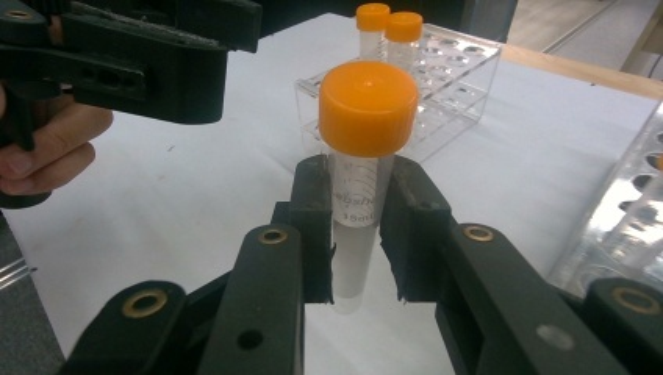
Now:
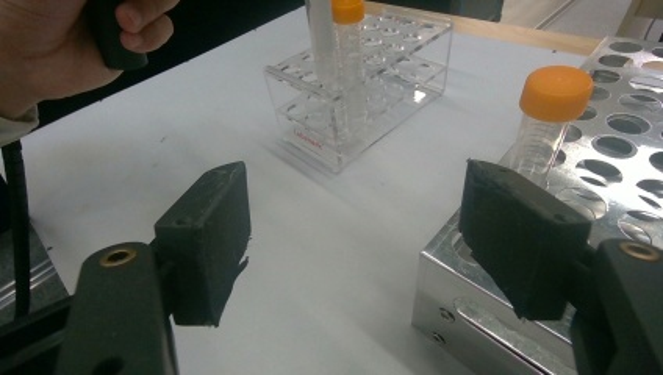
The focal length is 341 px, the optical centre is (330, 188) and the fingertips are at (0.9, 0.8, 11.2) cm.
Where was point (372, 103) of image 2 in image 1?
[412, 129]
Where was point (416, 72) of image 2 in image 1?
[455, 97]
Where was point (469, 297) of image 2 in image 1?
out of view
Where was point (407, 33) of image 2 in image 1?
[450, 55]
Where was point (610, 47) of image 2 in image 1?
out of view
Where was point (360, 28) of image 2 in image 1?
[411, 48]
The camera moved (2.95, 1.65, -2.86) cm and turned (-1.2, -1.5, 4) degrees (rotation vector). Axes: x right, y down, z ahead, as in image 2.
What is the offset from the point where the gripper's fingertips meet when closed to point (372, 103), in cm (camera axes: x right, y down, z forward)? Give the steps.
In image 1: (412, 129)
Lens distortion: small
With the camera's turn undone = (412, 129) rotated by (1.2, 1.5, -4) degrees = (417, 115)
Disparity in x = 417 - 372 = 45 px
Pixels from centre = 417 - 330 = 87 px
Depth = (focal length * move right - pixels from centre * move ahead) / disparity = (341 * 2.95 - 87 * (-2.86)) / 45 = (1005.95 - (-248.82)) / 45 = 1254.77 / 45 = 27.9 cm
Right of the camera = (x - centre x) * depth / focal length = (372 - 330) * 27.9 / 341 = 3.4 cm
Down from the camera = (y - centre y) * depth / focal length = (103 - 188) * 27.9 / 341 = -7.0 cm
From the fingertips = (right, down, depth) - fingertips = (3.4, -7.0, 27.9) - (0.9, 0.8, 11.2) = (2.5, -7.8, 16.7) cm
Between the fingers? no
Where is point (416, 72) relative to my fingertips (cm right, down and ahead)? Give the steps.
In image 1: (455, 97)
Lens distortion: small
With the camera's turn undone = (455, 97) rotated by (1.2, 1.5, -4) degrees = (459, 79)
Disparity in x = 459 - 416 = 43 px
Pixels from centre = 459 - 330 = 129 px
Depth = (focal length * move right - pixels from centre * move ahead) / disparity = (341 * 2.95 - 129 * (-2.86)) / 43 = (1005.95 - (-368.94)) / 43 = 1374.89 / 43 = 32.0 cm
Right of the camera = (x - centre x) * depth / focal length = (416 - 330) * 32.0 / 341 = 8.1 cm
Down from the camera = (y - centre y) * depth / focal length = (72 - 188) * 32.0 / 341 = -10.9 cm
From the fingertips = (right, down, depth) - fingertips = (8.1, -10.9, 32.0) - (0.9, 0.8, 11.2) = (7.2, -11.7, 20.8) cm
Between the fingers? no
